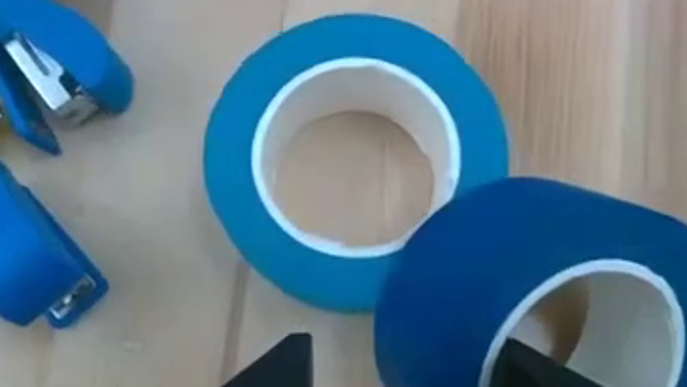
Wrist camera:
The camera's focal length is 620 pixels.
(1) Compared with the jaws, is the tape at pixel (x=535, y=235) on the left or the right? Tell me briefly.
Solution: I'm going with right.
